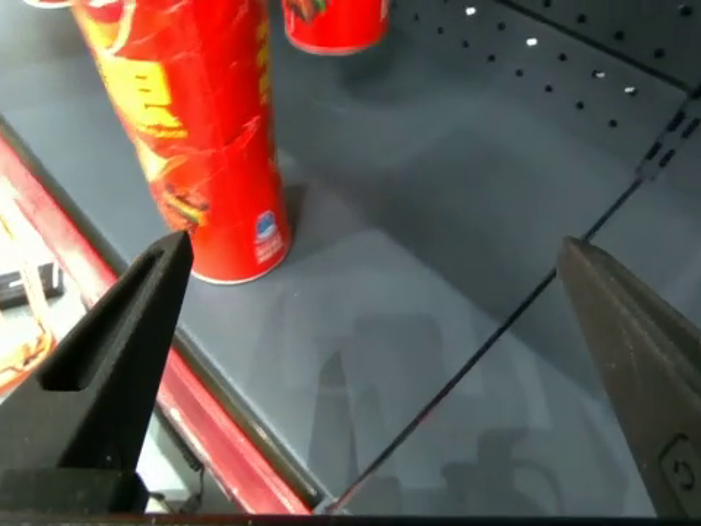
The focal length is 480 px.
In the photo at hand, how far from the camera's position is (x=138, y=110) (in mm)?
169

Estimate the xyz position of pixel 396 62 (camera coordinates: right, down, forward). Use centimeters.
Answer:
(3.8, -16.5, 39.2)

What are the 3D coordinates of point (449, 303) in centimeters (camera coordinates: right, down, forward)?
(5.6, 2.3, 27.2)

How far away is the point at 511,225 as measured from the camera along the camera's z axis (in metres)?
0.306

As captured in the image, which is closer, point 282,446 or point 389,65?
point 282,446

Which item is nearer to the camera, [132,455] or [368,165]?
[132,455]

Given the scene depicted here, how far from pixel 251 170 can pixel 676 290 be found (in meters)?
0.258

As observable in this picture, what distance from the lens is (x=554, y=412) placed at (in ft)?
0.786

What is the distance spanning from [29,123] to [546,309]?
0.378 metres

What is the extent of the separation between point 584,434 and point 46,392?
237 mm

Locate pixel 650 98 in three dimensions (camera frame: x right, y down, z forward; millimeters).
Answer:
(189, -104, 300)

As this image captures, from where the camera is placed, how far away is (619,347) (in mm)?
98

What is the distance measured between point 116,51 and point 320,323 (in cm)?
16.0

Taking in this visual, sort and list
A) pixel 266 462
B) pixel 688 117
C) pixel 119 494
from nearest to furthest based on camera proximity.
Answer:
pixel 119 494 < pixel 266 462 < pixel 688 117

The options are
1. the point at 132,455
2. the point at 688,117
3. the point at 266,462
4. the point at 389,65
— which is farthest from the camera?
the point at 389,65

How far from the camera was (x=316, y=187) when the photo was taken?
0.316 metres

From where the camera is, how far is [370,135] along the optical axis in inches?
13.56

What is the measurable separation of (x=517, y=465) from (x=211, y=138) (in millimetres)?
200

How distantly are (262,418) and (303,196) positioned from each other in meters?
0.144

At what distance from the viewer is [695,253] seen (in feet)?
0.989

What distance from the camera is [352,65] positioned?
0.390 meters

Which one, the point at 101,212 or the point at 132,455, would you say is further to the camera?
the point at 101,212

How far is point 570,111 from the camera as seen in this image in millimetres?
342
